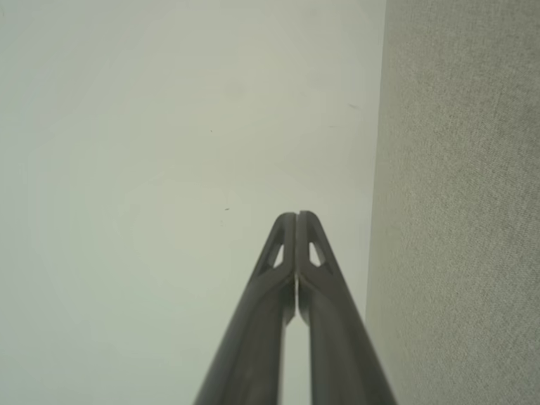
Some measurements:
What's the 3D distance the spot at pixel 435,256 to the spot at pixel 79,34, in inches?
about 16.9in

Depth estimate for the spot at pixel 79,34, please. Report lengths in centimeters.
about 40.3cm

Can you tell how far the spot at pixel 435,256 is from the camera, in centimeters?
about 25.9cm

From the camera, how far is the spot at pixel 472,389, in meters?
about 0.209m

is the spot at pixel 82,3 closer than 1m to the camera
yes

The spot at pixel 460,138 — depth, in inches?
about 8.3in

